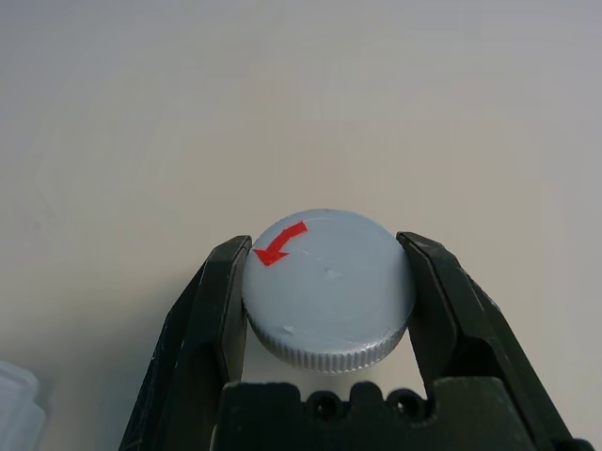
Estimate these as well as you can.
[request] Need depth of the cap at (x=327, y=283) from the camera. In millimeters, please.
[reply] 105
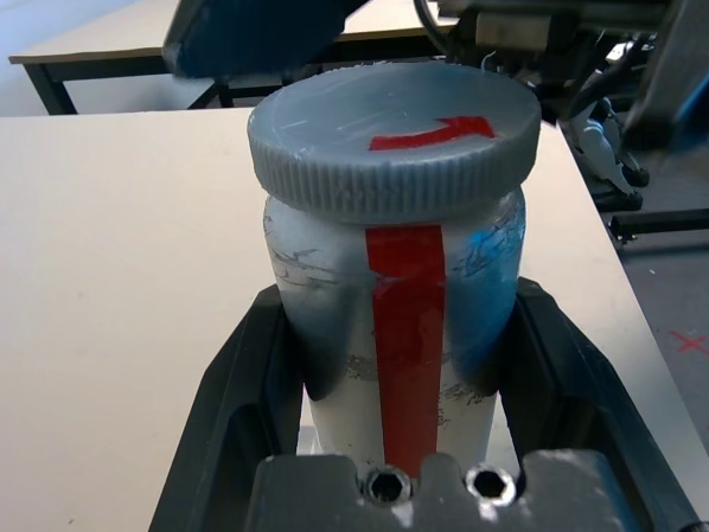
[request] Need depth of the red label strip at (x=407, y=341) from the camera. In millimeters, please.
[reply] 98
